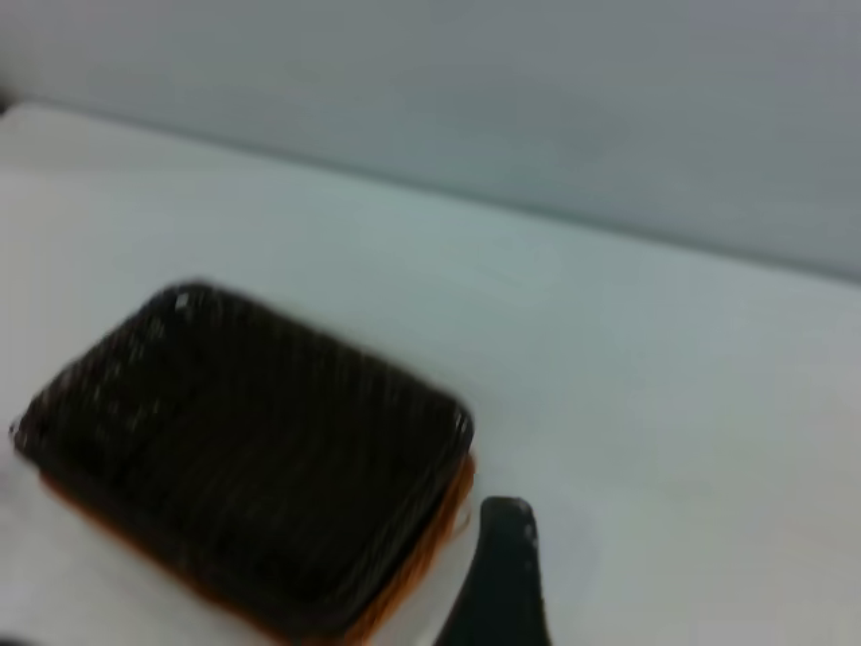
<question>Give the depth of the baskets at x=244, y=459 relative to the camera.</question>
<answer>691 mm</answer>
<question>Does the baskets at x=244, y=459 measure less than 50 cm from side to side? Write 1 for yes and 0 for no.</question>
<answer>1</answer>
